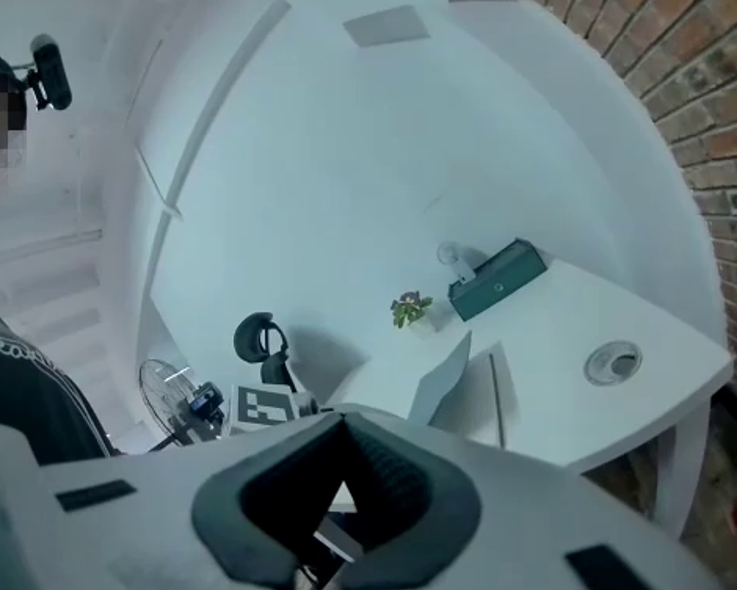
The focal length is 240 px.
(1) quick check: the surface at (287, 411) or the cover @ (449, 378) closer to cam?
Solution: The surface at (287, 411)
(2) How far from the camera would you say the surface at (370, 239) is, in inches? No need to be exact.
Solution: ~30 inches
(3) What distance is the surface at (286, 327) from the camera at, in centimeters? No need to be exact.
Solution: ~99 centimeters
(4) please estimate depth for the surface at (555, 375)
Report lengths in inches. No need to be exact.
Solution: ~10 inches
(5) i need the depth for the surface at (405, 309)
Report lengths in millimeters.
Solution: ~652 millimeters
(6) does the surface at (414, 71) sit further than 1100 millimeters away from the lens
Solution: No
